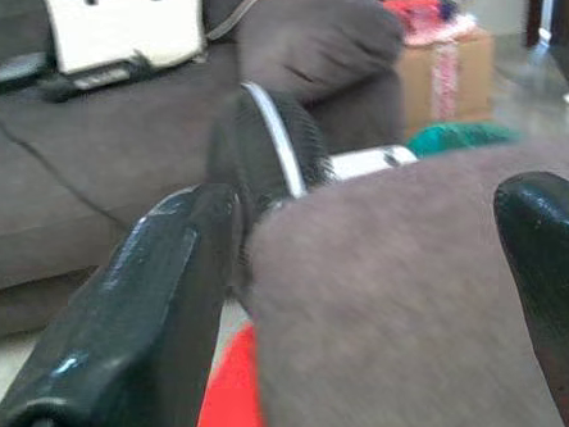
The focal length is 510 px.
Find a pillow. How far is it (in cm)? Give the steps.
Location: (318, 35)
Endpoints: (241, 69), (381, 5)
Apparent size = √((381 − 241)² + (69 − 5)²) = 154 px
True size ≈ 25.1 cm
Distance = focal length × true size / apparent size = 510 × 25.1 / 154 = 83.1 cm
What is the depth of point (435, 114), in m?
1.106
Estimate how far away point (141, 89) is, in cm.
93.3
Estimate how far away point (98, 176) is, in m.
0.823
